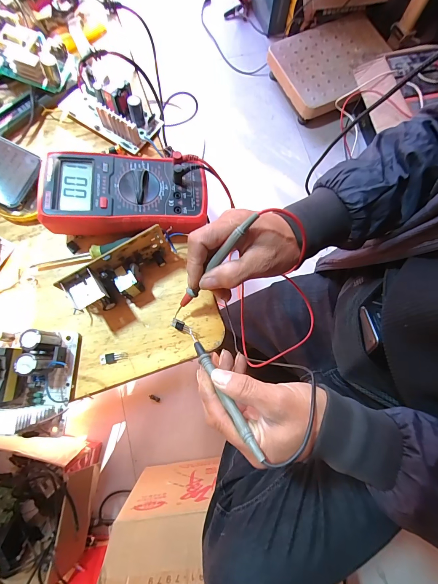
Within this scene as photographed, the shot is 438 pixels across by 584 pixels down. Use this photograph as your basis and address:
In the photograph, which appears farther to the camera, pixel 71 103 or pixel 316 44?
pixel 316 44

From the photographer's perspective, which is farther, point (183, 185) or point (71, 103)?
point (71, 103)

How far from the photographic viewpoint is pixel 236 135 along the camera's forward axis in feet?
3.38

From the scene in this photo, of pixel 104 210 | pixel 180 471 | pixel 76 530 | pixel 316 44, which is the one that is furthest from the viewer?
pixel 316 44

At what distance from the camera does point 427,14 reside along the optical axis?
1039mm

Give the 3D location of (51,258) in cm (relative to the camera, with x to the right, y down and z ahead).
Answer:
(-20.2, -4.0, 34.1)

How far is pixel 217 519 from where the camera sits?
1.344 feet

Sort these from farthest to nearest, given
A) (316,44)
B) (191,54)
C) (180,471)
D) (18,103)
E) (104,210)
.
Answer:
(191,54)
(316,44)
(180,471)
(18,103)
(104,210)

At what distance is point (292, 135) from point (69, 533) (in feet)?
4.31

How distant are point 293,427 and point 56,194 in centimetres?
32.9

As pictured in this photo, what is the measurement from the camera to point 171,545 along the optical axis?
1.525 feet

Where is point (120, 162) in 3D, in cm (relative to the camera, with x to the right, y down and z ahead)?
(-11.3, -14.8, 32.4)

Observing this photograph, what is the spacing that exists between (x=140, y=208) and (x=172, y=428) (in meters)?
0.70

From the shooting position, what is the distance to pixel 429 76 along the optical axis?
34.38 inches

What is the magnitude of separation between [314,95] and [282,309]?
846 mm

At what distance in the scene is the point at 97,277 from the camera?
0.969 ft

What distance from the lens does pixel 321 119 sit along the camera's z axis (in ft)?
3.40

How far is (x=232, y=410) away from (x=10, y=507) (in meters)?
0.83

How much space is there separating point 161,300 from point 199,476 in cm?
53.6

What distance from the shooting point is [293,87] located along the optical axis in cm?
98.4

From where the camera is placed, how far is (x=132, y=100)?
1.160 ft

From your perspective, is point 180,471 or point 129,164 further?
point 180,471

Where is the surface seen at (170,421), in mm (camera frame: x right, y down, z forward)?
(-141, 378, 822)
